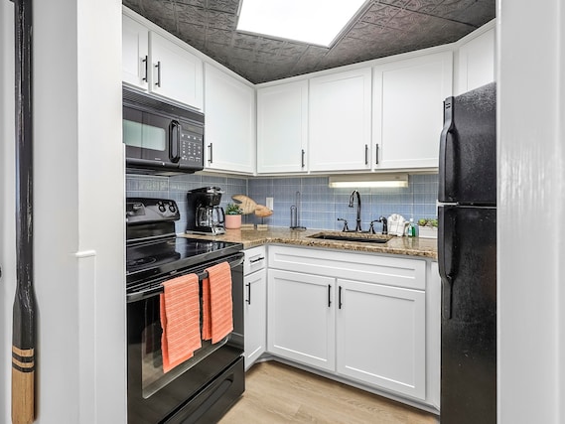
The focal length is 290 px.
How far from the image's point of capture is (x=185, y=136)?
181 centimetres

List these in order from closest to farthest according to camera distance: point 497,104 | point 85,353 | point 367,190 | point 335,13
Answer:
point 497,104 < point 85,353 < point 335,13 < point 367,190

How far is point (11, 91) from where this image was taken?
104 cm

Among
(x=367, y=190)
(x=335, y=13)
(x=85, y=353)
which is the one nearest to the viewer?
(x=85, y=353)

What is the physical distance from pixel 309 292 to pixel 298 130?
4.36ft

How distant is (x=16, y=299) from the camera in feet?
3.29

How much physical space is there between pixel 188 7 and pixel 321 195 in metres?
1.71

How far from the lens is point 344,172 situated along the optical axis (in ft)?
7.67

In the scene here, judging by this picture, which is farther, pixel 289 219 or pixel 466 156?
pixel 289 219

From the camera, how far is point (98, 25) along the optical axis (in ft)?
3.09

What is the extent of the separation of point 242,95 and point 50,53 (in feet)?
5.52

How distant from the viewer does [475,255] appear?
102 centimetres

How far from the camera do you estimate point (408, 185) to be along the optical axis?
2.35m

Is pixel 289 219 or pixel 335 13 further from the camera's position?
pixel 289 219

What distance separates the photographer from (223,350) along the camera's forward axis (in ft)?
5.60

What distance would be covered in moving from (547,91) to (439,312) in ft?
5.69

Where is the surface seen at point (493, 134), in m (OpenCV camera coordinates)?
(0.68, -0.25, 0.93)

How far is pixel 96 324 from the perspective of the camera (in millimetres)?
966

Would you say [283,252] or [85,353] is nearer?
[85,353]

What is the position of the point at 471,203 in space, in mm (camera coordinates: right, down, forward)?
(675, -32, 1036)

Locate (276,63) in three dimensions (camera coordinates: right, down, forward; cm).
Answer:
(-4, -115, 228)

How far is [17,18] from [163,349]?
52.0 inches

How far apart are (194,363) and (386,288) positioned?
1.18 metres
